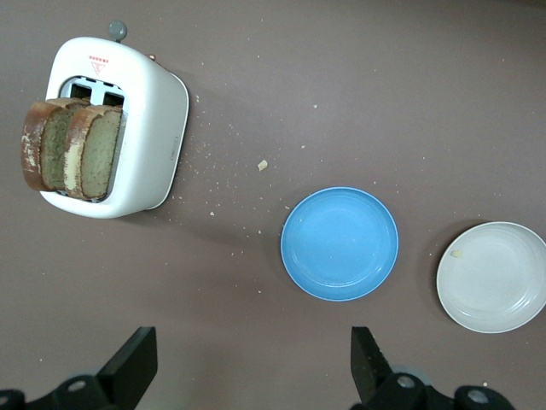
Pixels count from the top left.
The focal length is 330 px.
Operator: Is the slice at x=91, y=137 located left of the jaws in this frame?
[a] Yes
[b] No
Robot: a
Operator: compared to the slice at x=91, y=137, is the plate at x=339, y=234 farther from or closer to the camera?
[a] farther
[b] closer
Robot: a
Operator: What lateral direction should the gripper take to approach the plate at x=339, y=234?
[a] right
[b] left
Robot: a
